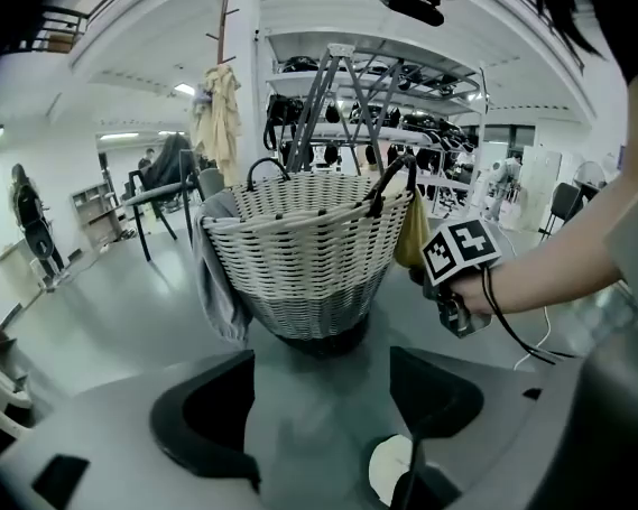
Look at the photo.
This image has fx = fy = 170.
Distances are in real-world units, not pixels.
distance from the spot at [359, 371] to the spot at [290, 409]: 19.9 cm
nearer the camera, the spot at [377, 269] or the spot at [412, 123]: the spot at [377, 269]
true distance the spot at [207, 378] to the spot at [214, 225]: 15.6 cm
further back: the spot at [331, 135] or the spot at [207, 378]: the spot at [331, 135]
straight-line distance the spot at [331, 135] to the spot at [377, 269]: 148.9 cm
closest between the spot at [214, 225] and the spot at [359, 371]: the spot at [214, 225]
